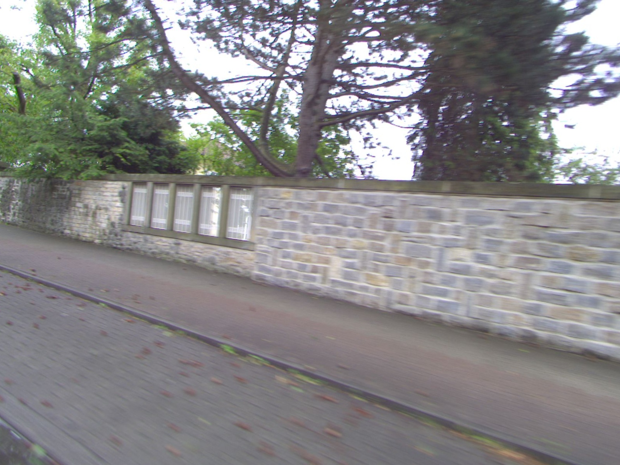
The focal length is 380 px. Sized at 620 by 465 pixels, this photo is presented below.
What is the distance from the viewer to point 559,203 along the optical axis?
572cm

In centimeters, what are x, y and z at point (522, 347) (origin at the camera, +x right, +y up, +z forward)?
(313, -164, 560)

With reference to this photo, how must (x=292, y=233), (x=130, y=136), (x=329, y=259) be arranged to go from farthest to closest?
(x=130, y=136)
(x=292, y=233)
(x=329, y=259)

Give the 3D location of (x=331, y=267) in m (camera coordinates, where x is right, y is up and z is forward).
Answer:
(0.42, -0.68, 7.62)

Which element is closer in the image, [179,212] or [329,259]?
[329,259]

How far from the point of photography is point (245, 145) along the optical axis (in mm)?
10218

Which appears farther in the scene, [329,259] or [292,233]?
[292,233]

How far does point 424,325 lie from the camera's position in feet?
21.0

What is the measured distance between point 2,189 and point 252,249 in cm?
1400

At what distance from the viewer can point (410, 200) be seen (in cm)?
689

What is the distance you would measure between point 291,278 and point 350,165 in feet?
29.7

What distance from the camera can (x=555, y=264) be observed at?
568 cm

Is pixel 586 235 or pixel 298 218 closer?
pixel 586 235

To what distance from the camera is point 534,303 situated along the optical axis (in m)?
5.81

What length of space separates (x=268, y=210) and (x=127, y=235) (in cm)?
512

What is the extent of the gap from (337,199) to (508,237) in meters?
3.12

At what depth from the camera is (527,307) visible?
19.2 feet

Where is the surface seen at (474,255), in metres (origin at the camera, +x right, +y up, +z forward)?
(2.68, -0.37, 6.25)

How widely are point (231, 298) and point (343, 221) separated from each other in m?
2.58

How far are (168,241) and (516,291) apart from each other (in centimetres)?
816

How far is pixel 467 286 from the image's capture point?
20.7 feet

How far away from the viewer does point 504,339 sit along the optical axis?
19.4 feet

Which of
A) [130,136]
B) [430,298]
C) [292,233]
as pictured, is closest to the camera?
[430,298]
